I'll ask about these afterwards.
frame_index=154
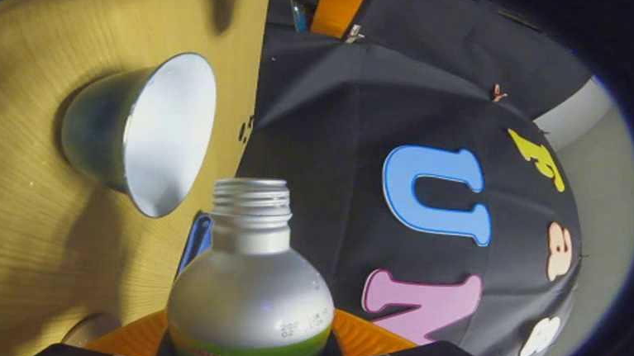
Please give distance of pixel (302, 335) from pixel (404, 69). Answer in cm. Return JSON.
{"answer_cm": 67.2}
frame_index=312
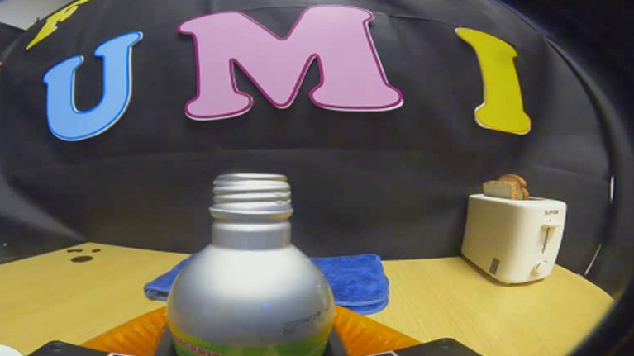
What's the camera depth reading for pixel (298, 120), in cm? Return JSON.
{"answer_cm": 42.2}
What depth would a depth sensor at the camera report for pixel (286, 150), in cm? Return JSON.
{"answer_cm": 43.1}
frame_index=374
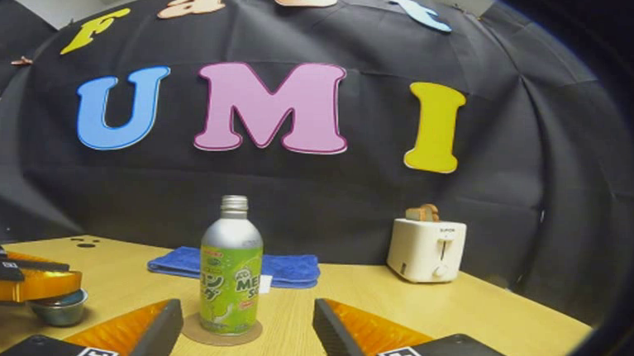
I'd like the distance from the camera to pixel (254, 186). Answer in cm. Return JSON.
{"answer_cm": 61.4}
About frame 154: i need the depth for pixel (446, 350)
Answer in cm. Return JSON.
{"answer_cm": 6.8}
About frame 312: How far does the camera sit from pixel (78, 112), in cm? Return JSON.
{"answer_cm": 35.9}
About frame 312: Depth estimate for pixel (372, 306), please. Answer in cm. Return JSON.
{"answer_cm": 29.1}
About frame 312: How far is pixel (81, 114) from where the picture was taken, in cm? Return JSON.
{"answer_cm": 36.3}
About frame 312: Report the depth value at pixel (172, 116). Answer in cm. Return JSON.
{"answer_cm": 40.9}
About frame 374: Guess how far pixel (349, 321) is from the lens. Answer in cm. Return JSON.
{"answer_cm": 11.7}
